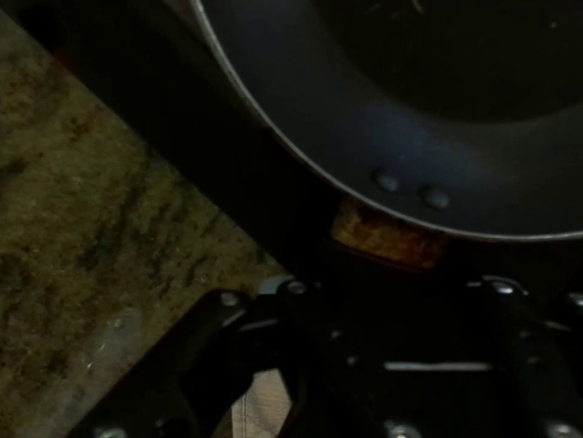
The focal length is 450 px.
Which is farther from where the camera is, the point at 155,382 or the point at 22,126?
the point at 22,126

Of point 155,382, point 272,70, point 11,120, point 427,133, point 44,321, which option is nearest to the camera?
point 155,382

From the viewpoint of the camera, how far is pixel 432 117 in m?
0.154

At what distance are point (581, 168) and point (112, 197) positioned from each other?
22.2cm

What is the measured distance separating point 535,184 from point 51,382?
31.5cm

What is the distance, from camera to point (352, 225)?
13.6cm

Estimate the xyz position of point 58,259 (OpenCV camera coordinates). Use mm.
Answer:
(-140, 24, 267)

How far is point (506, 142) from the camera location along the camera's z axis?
0.501 feet

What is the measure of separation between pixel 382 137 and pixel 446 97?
2.8cm

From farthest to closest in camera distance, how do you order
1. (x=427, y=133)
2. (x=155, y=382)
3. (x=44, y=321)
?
(x=44, y=321) > (x=427, y=133) > (x=155, y=382)

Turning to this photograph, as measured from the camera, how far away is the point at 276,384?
0.278 m

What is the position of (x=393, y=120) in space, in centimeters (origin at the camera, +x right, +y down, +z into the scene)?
(3.4, -3.3, 15.0)

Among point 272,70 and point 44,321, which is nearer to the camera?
point 272,70

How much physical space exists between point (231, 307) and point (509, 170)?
0.102 m

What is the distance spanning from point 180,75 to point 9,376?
0.240 m

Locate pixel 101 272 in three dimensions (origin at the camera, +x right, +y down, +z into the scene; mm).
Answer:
(-115, 33, 269)

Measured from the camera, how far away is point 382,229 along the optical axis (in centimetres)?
13.6

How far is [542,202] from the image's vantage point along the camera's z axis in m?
0.142

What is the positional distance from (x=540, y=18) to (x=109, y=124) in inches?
7.83

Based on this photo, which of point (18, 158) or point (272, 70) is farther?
point (18, 158)

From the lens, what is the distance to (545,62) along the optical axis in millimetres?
147

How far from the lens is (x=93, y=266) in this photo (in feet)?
0.879

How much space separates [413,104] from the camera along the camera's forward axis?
0.153 metres
